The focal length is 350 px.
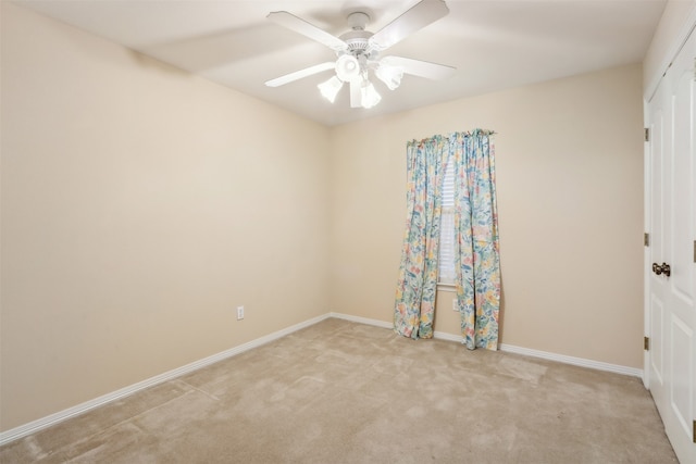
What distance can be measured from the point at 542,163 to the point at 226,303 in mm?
3093

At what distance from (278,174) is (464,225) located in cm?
197

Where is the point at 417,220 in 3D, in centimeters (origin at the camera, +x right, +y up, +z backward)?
(73, 13, -368)

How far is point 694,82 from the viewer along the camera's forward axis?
1558 millimetres

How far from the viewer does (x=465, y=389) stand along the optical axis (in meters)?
2.51

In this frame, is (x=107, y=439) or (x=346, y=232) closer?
(x=107, y=439)

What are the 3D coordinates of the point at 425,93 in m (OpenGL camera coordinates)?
(0.75, 1.33, -3.35)

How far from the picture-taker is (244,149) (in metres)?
3.33

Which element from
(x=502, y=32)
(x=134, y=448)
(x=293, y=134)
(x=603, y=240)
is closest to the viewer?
(x=134, y=448)

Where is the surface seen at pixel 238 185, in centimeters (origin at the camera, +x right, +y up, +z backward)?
(-103, 44, -328)

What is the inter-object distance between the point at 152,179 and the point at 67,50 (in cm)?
91

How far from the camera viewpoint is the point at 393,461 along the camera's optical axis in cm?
177

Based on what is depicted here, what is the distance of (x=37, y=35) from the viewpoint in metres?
2.05

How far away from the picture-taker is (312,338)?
3629 mm

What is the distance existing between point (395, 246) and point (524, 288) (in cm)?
137

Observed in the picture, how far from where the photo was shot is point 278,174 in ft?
12.2

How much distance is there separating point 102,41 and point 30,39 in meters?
0.40

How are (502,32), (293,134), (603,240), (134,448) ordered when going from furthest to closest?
1. (293,134)
2. (603,240)
3. (502,32)
4. (134,448)

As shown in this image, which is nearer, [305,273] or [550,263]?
[550,263]

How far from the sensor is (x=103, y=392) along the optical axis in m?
2.34

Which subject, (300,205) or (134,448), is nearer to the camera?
(134,448)

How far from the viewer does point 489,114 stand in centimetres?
331

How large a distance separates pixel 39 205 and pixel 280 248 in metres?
2.03
